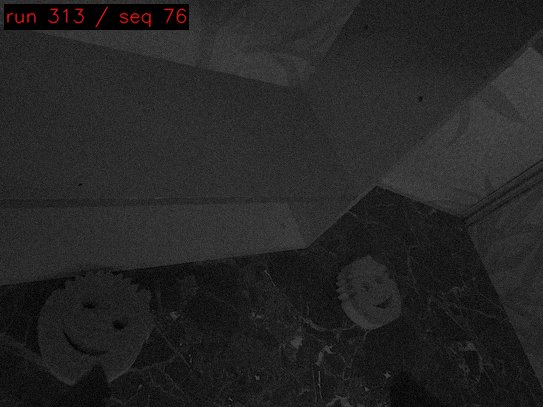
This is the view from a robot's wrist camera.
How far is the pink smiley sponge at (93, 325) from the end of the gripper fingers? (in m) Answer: 0.268
